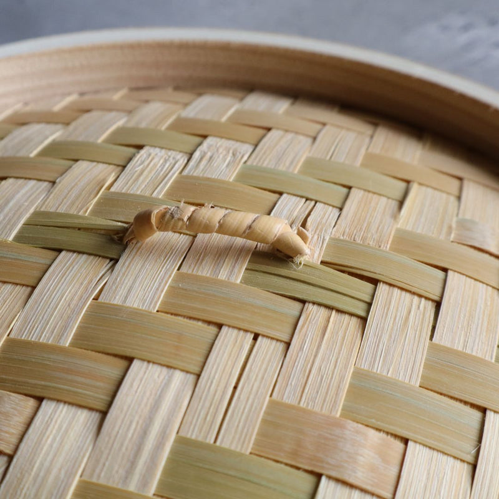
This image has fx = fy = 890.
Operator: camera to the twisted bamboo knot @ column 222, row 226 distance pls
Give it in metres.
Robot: 0.213m
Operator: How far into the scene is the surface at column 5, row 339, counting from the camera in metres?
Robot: 0.208m
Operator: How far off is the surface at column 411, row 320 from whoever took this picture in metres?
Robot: 0.214m
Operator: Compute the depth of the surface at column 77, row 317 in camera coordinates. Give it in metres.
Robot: 0.210m
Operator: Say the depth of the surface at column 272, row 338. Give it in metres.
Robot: 0.207m
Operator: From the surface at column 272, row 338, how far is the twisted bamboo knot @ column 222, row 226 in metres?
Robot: 0.029m
